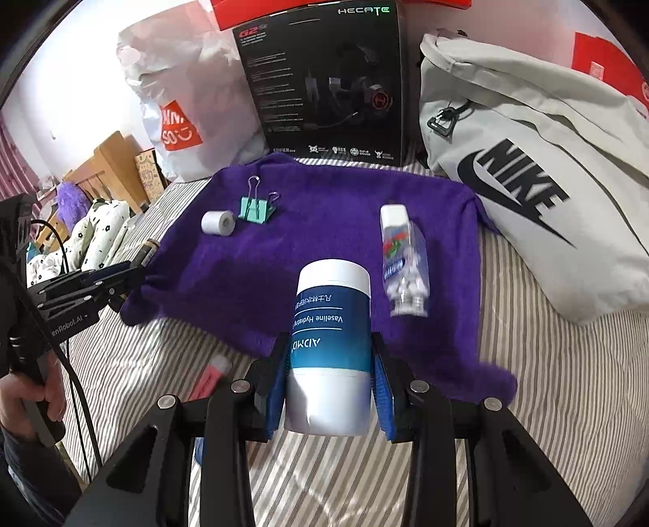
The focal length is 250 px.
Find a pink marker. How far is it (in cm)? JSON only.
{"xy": [211, 375], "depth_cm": 18.2}
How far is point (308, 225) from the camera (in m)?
0.265
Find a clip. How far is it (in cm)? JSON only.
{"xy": [256, 209], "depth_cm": 27.3}
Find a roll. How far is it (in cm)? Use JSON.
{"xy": [218, 222], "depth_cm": 25.9}
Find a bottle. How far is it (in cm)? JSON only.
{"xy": [404, 260], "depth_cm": 18.3}
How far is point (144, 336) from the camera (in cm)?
22.5
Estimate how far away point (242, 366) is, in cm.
19.4
